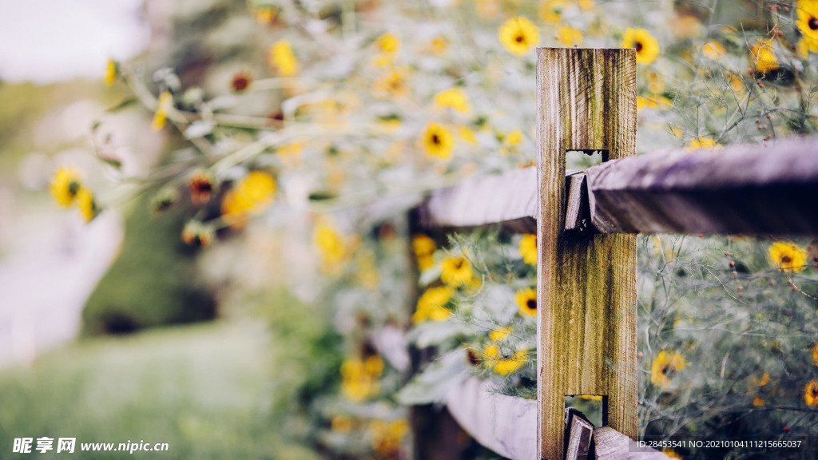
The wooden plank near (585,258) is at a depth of 82.0 cm.
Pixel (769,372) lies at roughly 101.9 cm from the camera.
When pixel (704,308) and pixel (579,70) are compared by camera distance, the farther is pixel (704,308).
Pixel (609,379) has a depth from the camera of 81.8 cm.
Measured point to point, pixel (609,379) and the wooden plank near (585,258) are 16.7 cm apart.
